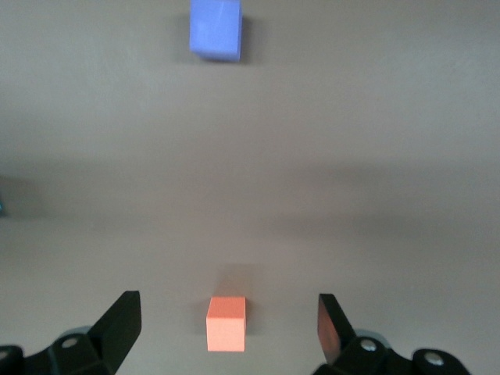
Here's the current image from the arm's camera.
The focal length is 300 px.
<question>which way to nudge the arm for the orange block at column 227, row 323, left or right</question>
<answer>For the orange block at column 227, row 323, it's left.</answer>
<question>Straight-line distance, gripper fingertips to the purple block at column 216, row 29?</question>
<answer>32.5 cm in a straight line.</answer>
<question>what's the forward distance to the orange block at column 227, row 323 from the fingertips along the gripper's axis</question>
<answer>Estimated 29.7 cm.</answer>
